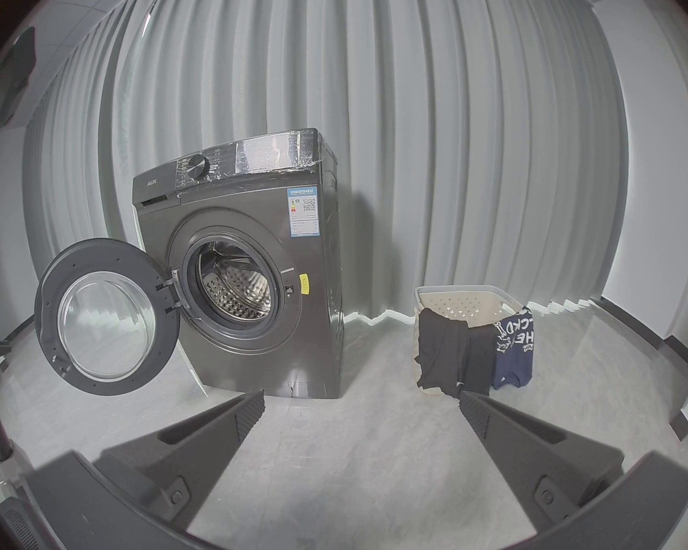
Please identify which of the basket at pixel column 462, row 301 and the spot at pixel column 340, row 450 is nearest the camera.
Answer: spot at pixel column 340, row 450
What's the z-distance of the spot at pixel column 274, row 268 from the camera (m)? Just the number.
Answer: 0.533
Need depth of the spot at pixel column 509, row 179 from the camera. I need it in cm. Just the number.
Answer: 90.5
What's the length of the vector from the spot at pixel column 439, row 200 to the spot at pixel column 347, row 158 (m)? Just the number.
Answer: 0.502
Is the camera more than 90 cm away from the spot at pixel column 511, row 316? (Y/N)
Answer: N
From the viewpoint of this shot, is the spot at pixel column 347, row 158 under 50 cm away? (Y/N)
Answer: N
